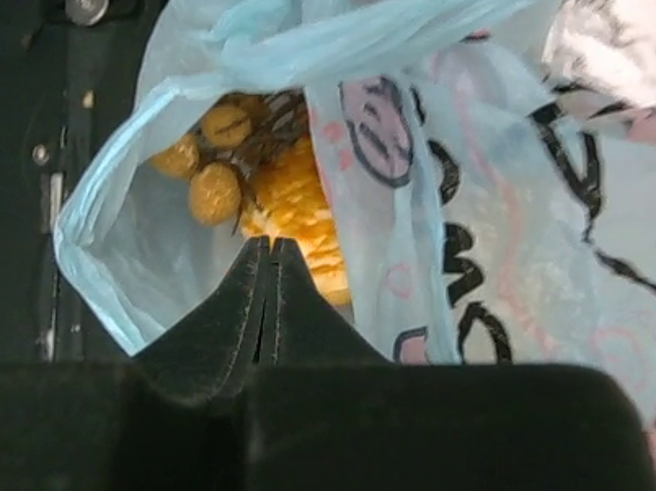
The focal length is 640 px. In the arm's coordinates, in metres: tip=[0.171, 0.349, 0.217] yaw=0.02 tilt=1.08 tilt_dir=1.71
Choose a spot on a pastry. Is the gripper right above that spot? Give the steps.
Pastry: at (299, 206)
Where the gripper would land: (346, 271)
Error right in the picture: about -0.022 m
Error up in the picture: about 0.029 m
Picture right, in the arm's axes = (cos(yaw), sin(yaw)) = (cos(0.02), sin(0.02)) = (1.000, 0.020)
Picture up, in the arm's axes = (-sin(yaw), cos(yaw)) = (-0.020, 1.000)
Move = error right * picture right + error up * picture up = -0.022 * (1.000, 0.020) + 0.029 * (-0.020, 1.000) = (-0.023, 0.029) m
Goal = tip + move = (0.171, 0.349) + (-0.023, 0.029) = (0.148, 0.378) m
Distance to move = sqrt((-0.023)^2 + 0.029^2) = 0.037 m
Lined up (within 0.02 m)? 0.037 >= 0.02, so no
